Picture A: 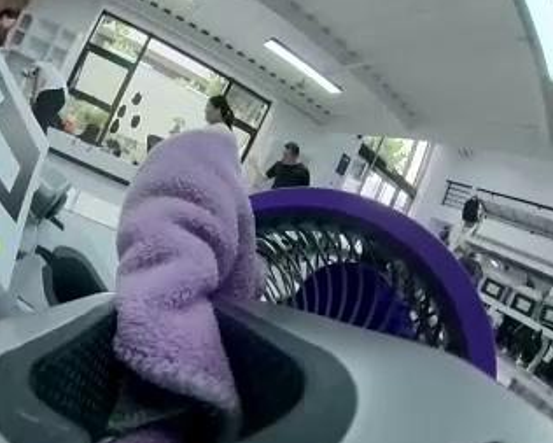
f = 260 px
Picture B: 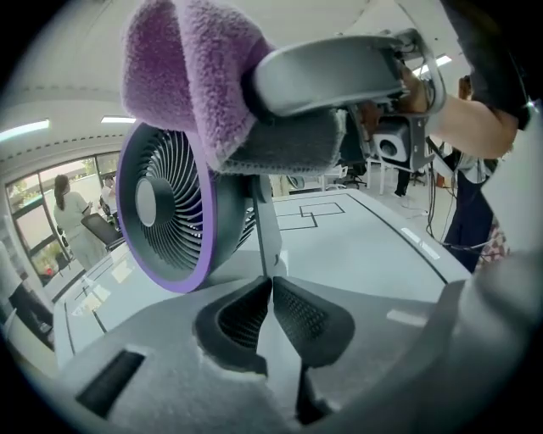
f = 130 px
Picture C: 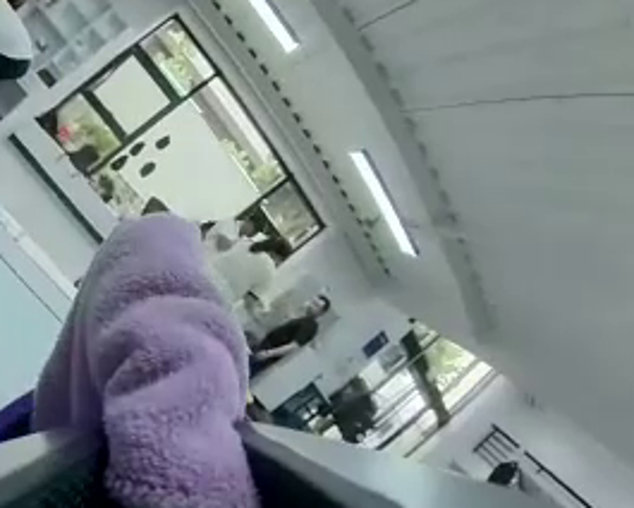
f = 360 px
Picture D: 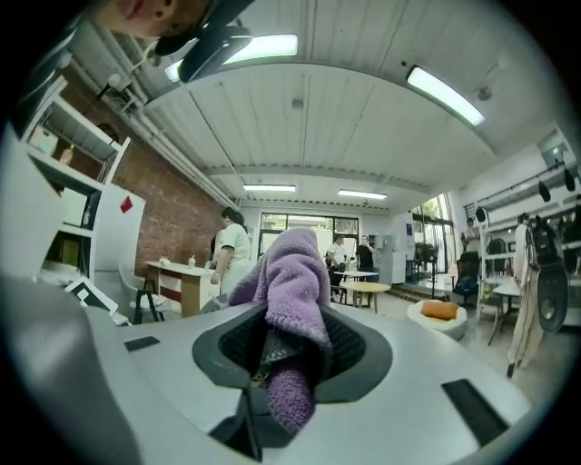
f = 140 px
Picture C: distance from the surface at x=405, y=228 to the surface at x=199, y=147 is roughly 259 cm
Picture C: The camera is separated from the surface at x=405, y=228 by 350 cm.
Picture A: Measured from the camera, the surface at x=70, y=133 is 315 cm away.
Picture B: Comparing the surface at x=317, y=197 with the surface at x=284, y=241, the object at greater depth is the surface at x=317, y=197.
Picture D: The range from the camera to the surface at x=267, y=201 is 454 cm.
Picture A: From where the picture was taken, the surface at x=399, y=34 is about 228 cm away.
